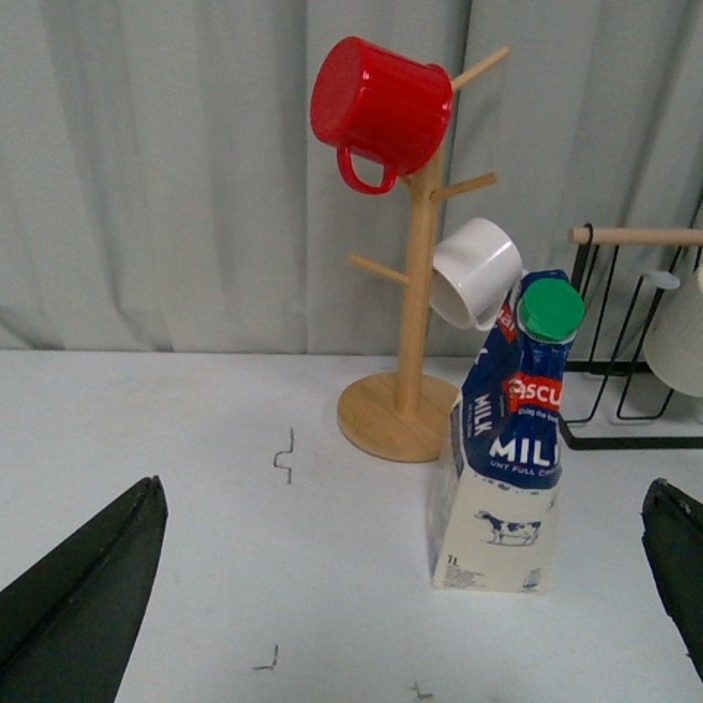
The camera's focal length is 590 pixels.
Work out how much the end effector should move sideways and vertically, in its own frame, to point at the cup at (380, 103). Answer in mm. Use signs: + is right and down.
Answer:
16, -28
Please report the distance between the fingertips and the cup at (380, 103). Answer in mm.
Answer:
308
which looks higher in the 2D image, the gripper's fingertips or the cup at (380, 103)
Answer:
the cup at (380, 103)
